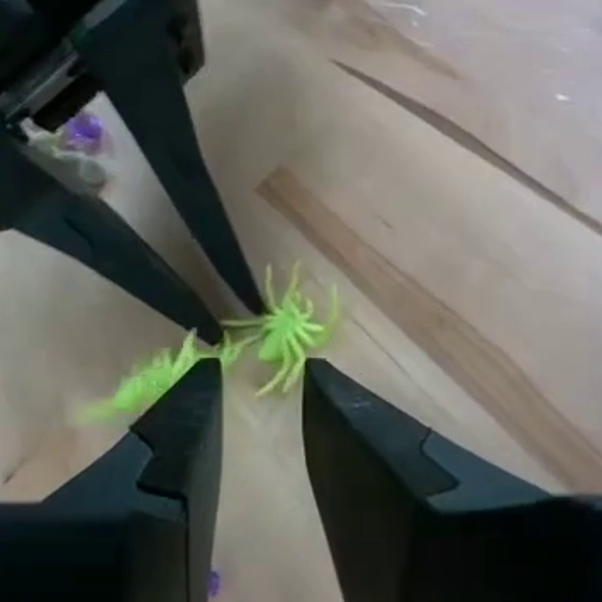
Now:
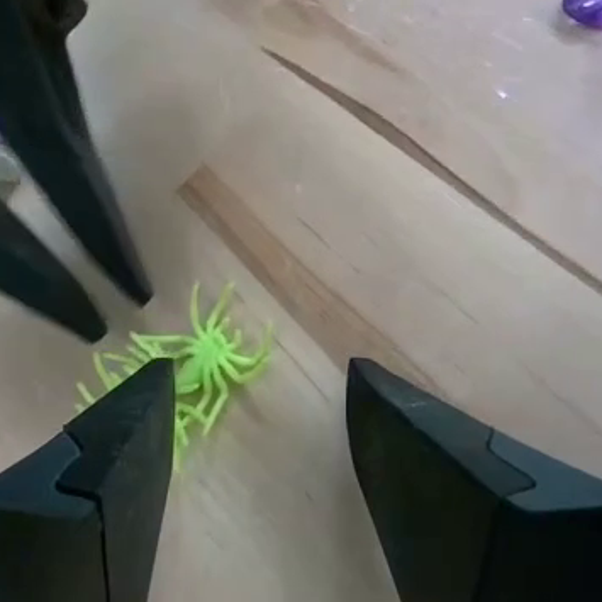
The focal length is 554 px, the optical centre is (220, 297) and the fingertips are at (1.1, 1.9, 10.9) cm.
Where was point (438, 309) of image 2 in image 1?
[506, 290]
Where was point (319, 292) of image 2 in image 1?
[392, 274]
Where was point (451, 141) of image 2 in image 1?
[515, 140]
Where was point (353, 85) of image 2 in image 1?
[420, 92]
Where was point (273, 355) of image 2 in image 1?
[345, 326]
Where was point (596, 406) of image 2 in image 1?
out of view
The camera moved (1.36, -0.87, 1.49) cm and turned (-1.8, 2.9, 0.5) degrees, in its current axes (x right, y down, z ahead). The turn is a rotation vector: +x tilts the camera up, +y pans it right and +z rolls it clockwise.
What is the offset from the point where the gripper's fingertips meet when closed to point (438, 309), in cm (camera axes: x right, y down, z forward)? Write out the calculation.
Same point in image 1: (506, 290)
Lens distortion: small
Without the rotation = (506, 290) rotated by (1.8, -2.9, -0.5) degrees = (471, 271)
Parallax in y = 271 - 309 = -38 px
Pixels from centre = 271 - 297 = -26 px
Depth = (focal length × move down - pixels from centre × move ahead) / parallax = (554 × (-0.87) - (-26) × 1.49) / (-38) = (-481.98 - (-38.74)) / (-38) = -443.24 / (-38) = 11.7 cm
Right of the camera = (x - centre x) × depth / focal length = (438 - 220) × 11.7 / 554 = 4.6 cm
Down from the camera = (y - centre y) × depth / focal length = (309 - 297) × 11.7 / 554 = 0.3 cm
From the fingertips = (right, down, depth) - fingertips = (4.6, 0.3, 11.7) - (1.1, 1.9, 10.9) = (3.5, -1.6, 0.8) cm
Between the fingers? maybe
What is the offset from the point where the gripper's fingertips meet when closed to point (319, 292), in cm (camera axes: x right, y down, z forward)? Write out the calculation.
Same point in image 1: (392, 274)
Lens distortion: small
Without the rotation = (392, 274) rotated by (1.8, -2.9, -0.5) degrees = (362, 256)
Parallax in x = 362 - 319 = 43 px
Pixels from centre = 362 - 220 = 142 px
Depth = (focal length × move right - pixels from centre × move ahead) / parallax = (554 × 1.36 - 142 × 1.49) / 43 = (753.44 - 211.58) / 43 = 541.86 / 43 = 12.6 cm
Right of the camera = (x - centre x) × depth / focal length = (319 - 220) × 12.6 / 554 = 2.3 cm
Down from the camera = (y - centre y) × depth / focal length = (292 - 297) × 12.6 / 554 = -0.1 cm
From the fingertips = (right, down, depth) - fingertips = (2.3, -0.1, 12.6) - (1.1, 1.9, 10.9) = (1.2, -2.0, 1.7) cm
Between the fingers? no
